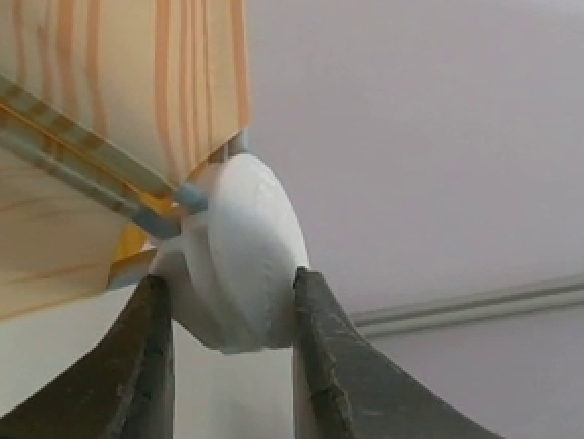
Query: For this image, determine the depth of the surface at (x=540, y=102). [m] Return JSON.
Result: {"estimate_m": 0.711}
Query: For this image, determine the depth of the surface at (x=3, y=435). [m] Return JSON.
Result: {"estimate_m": 0.076}
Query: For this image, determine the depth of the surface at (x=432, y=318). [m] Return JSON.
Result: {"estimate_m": 1.033}
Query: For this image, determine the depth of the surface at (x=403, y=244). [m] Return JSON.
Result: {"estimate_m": 0.918}
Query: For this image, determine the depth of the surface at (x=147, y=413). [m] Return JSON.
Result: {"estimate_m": 0.096}
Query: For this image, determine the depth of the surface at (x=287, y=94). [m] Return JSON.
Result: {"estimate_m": 0.706}
